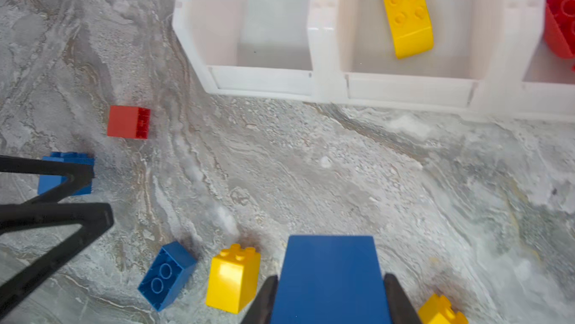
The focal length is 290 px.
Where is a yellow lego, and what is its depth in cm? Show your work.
Location: (408, 15)
Edge pixels: (388, 21), (428, 12)
Apparent span = √((428 - 388)² + (21 - 12)²) = 41 px
Actual span ≈ 3.2 cm
Depth = focal length × actual span / apparent span = 290 × 3.2 / 41 = 22.6 cm
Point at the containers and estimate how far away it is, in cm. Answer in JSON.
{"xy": [261, 78], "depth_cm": 24.3}
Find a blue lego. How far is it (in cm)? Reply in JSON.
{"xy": [331, 302], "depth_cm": 7.7}
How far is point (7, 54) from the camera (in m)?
0.375
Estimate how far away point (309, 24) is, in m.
0.196
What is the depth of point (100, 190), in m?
0.324
